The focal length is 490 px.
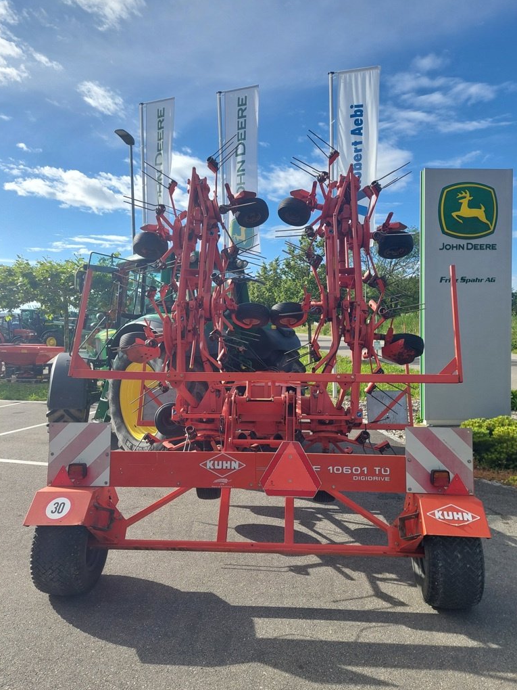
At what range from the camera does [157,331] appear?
17.8ft

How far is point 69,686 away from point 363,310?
320 cm

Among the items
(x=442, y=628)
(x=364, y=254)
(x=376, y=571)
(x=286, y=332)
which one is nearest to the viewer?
(x=442, y=628)

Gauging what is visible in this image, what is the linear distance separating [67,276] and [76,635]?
62.4 feet

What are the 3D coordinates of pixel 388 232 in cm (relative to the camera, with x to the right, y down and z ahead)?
(121, -105, 455)

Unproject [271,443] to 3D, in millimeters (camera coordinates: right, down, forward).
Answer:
(104, 793, 3953)

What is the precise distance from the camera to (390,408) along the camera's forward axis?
4.88 meters

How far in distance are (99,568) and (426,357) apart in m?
6.56

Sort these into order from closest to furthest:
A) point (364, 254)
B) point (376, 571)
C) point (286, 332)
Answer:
1. point (376, 571)
2. point (364, 254)
3. point (286, 332)

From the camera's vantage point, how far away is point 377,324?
4410 mm

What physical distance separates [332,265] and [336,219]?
1.55 feet

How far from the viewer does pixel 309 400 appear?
4.34 meters

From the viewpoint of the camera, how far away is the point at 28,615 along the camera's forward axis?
3.02 metres

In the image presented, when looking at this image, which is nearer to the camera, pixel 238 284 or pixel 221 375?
pixel 221 375

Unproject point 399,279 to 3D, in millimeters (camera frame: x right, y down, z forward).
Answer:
(1464, -684, 5077)

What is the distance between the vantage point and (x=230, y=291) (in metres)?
5.27

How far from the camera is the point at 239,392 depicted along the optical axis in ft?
15.3

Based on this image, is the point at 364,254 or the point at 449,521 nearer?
the point at 449,521

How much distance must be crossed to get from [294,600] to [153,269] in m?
4.10

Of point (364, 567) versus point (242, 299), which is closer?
point (364, 567)

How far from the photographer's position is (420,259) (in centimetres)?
880

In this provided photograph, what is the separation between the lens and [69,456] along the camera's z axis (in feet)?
11.0

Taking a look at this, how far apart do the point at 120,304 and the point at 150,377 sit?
3.34 meters
